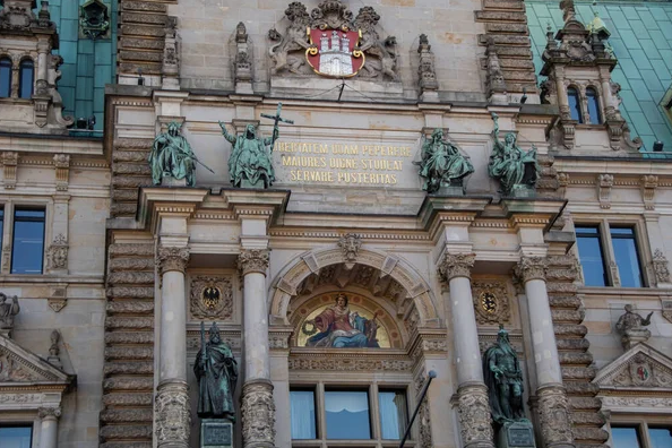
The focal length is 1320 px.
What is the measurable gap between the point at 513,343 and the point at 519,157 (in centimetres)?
375

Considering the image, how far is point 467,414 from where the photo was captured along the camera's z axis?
23.4 metres

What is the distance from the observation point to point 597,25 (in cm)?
3303

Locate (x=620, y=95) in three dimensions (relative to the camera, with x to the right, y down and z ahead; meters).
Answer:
(7.05, -3.18, 32.66)

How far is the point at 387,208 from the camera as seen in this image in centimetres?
2622

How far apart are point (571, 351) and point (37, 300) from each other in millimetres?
10390

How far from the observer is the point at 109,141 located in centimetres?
2670

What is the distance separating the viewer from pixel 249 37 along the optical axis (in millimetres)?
27844

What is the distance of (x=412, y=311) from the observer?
25.6 m

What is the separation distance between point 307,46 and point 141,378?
320 inches

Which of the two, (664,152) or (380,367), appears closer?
(380,367)

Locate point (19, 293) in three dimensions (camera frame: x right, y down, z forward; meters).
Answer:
(-6.13, 1.35, 25.56)

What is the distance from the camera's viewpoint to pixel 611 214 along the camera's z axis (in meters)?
29.2

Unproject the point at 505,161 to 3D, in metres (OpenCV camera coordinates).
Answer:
(3.38, -1.26, 26.36)

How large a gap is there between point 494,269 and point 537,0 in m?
12.6

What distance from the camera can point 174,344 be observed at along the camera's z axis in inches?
914

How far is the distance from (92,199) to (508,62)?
9.50 metres

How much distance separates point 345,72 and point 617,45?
1002cm

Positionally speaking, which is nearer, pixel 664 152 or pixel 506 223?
pixel 506 223

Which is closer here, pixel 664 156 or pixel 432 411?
pixel 432 411

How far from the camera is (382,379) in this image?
2553 cm
